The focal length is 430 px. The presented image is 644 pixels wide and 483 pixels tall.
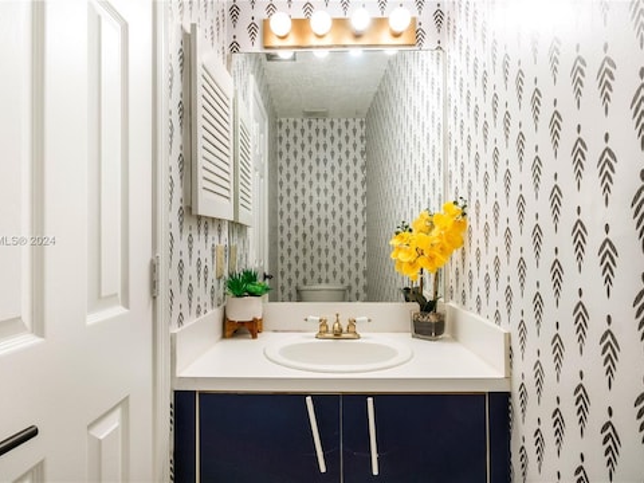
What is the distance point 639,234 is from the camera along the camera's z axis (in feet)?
2.24

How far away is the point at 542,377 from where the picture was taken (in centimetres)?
100

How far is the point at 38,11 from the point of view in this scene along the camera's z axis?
2.13 ft

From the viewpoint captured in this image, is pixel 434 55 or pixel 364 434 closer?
pixel 364 434

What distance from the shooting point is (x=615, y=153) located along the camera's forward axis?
0.74 metres

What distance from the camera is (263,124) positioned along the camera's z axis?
188 centimetres

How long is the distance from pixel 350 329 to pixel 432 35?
1279 millimetres

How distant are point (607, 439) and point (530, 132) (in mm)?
668

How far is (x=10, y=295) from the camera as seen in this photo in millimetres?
601

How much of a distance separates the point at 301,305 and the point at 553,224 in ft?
3.68

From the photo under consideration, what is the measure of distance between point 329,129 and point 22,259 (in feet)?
4.67

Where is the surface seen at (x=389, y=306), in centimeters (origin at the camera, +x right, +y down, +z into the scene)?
(29, 27, 183)

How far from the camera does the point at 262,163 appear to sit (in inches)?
73.8

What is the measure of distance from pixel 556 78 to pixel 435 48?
1.03 meters

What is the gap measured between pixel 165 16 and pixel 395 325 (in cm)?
138

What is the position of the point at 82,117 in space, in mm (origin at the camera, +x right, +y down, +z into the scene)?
(-429, -222, 765)

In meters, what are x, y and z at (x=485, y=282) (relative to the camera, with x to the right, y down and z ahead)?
(0.52, 0.13, 1.40)

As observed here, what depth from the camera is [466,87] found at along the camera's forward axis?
1.56 m

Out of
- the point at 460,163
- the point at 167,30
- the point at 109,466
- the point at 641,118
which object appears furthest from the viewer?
the point at 460,163

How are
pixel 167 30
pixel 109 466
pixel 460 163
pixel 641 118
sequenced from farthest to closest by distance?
1. pixel 460 163
2. pixel 167 30
3. pixel 109 466
4. pixel 641 118

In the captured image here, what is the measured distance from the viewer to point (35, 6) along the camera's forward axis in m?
0.64

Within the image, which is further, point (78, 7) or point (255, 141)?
point (255, 141)
